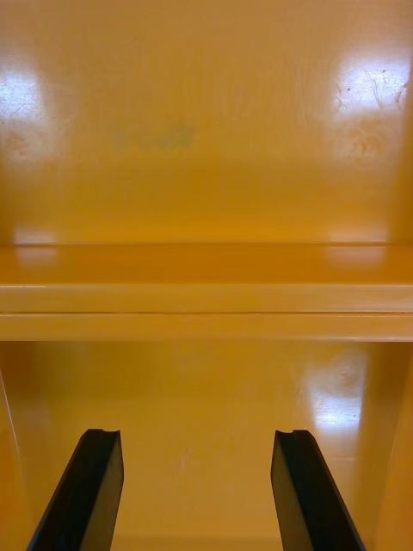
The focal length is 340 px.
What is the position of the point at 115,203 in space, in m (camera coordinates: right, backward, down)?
(-0.053, -0.215, -0.045)

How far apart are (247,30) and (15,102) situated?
0.140 m

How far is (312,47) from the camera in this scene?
0.612ft

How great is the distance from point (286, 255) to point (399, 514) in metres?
0.242

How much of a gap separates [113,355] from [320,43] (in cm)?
23.7

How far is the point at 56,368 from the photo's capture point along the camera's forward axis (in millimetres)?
253

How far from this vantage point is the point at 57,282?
166mm

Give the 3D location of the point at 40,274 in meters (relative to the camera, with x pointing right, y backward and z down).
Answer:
(-0.084, -0.178, -0.001)

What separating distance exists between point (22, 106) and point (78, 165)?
0.045m

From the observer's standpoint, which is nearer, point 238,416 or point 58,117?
point 58,117

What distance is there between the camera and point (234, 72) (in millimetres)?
191

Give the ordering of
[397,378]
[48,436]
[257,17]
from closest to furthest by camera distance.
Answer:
[257,17] → [397,378] → [48,436]

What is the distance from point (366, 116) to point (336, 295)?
0.373 ft

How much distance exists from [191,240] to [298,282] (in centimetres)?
8.3

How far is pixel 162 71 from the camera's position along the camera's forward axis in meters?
0.192

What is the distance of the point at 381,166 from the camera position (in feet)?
0.671

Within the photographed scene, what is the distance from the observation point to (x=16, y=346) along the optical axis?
0.248 m

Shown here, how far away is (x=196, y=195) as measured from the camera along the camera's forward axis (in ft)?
0.696

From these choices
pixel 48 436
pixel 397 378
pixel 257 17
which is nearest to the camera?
pixel 257 17

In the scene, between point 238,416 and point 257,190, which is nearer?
point 257,190

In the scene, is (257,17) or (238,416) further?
(238,416)

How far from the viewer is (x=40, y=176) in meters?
0.211

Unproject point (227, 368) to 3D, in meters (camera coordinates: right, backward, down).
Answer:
(0.021, -0.250, 0.069)
